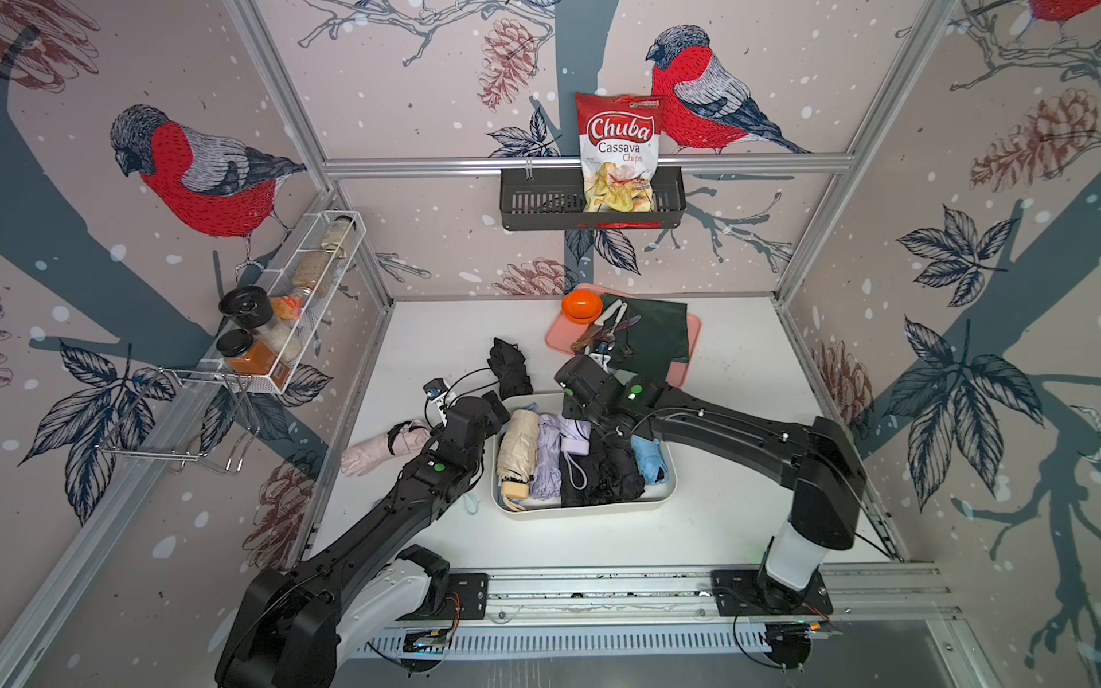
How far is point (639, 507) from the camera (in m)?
0.85
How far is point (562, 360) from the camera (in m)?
1.09
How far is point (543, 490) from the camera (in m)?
0.82
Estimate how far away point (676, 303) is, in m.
1.21
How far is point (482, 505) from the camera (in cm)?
85.3
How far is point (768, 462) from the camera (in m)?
0.47
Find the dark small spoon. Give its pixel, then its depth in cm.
(626, 351), 108.0 cm
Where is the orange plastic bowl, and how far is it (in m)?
(580, 306), 1.143 m
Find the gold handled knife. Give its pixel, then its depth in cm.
(593, 328), 115.6 cm
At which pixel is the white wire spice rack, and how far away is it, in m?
(302, 287), 0.762 m
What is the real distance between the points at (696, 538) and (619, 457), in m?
0.21
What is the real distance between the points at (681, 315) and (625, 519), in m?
0.57
